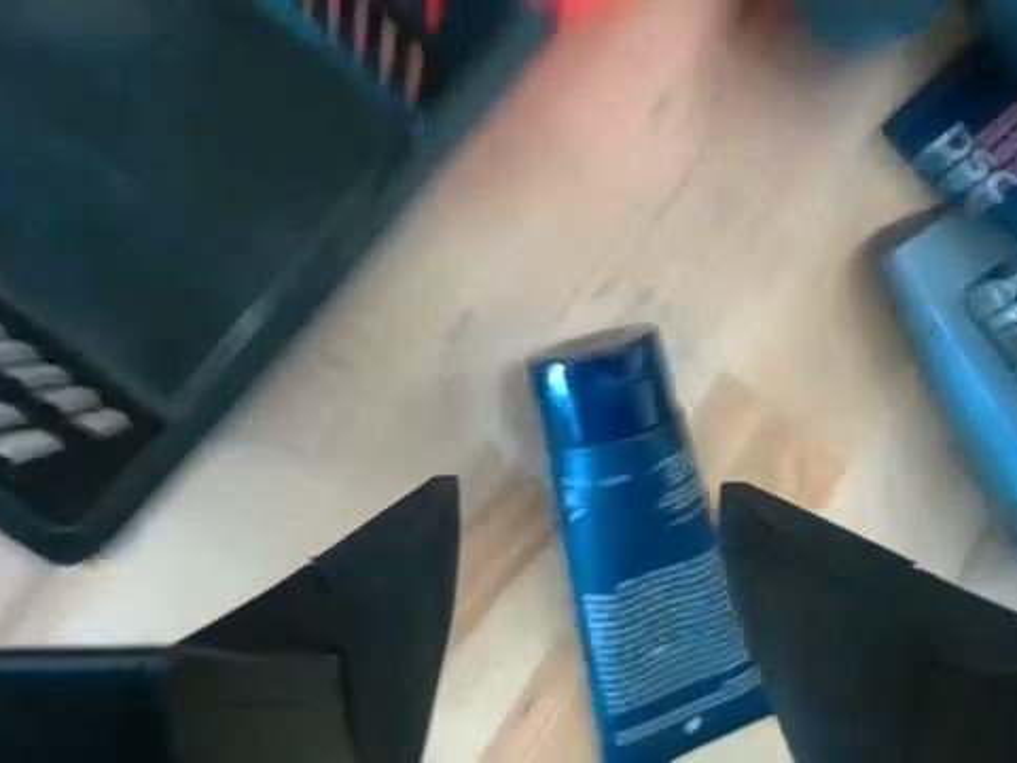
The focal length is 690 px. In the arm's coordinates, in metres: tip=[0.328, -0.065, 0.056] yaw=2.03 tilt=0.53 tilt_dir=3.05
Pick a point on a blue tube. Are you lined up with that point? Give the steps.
Blue tube: pixel (634, 556)
Going straight down, the gripper lands at: (512, 492)
Error right in the picture ≈ 0.020 m
Error up in the picture ≈ -0.012 m
Picture right, in the arm's axes = (cos(yaw), sin(yaw)) = (cos(2.03), sin(2.03)) = (-0.443, 0.896)
Picture up, in the arm's axes = (-sin(yaw), cos(yaw)) = (-0.896, -0.443)
Move = error right * picture right + error up * picture up = 0.020 * (-0.443, 0.896) + (-0.012) * (-0.896, -0.443) = (0.002, 0.023) m
Goal = tip + move = (0.328, -0.065) + (0.002, 0.023) = (0.330, -0.042) m
Distance to move = sqrt(0.002^2 + 0.023^2) = 0.023 m
Lined up (within 0.02 m)? 0.023 >= 0.02, so no
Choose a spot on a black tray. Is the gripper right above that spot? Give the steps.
Black tray: pixel (100, 253)
Going straight down, the gripper lands at: (512, 492)
Error right in the picture ≈ -0.085 m
Error up in the picture ≈ 0.049 m
Picture right, in the arm's axes = (cos(yaw), sin(yaw)) = (cos(2.03), sin(2.03)) = (-0.443, 0.896)
Picture up, in the arm's axes = (-sin(yaw), cos(yaw)) = (-0.896, -0.443)
Move = error right * picture right + error up * picture up = -0.085 * (-0.443, 0.896) + 0.049 * (-0.896, -0.443) = (-0.006, -0.098) m
Goal = tip + move = (0.328, -0.065) + (-0.006, -0.098) = (0.322, -0.163) m
Distance to move = sqrt((-0.006)^2 + (-0.098)^2) = 0.098 m
Lined up (within 0.02 m)? 0.098 >= 0.02, so no
